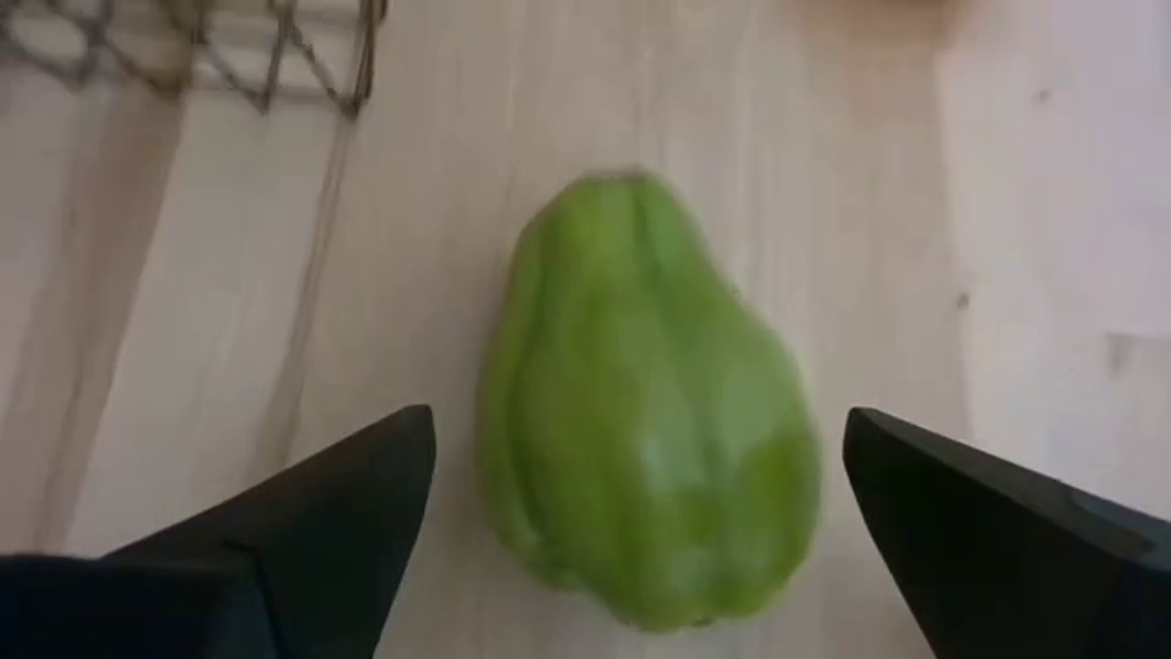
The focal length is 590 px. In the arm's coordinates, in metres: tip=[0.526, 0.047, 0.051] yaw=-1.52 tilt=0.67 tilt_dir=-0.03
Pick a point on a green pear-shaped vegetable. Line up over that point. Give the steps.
Green pear-shaped vegetable: at (648, 442)
Where the gripper would land: (648, 432)
Gap right in the image ≈ -0.001 m
Gap up in the image ≈ -0.002 m
Image right, in the arm's axes = (cos(yaw), sin(yaw)) = (cos(-1.52), sin(-1.52)) = (0.051, -0.999)
Image up, in the arm's axes = (-sin(yaw), cos(yaw)) = (0.999, 0.051)
Move = gap right * image right + gap up * image up = -0.001 * (0.051, -0.999) + (-0.002) * (0.999, 0.051) = (-0.002, 0.001) m
Goal = tip + move = (0.526, 0.047) + (-0.002, 0.001) = (0.524, 0.048) m
Length of the move = sqrt((-0.002)^2 + 0.001^2) = 0.002 m
Already lined up (within 0.02 m)? 0.002 < 0.02, so yes
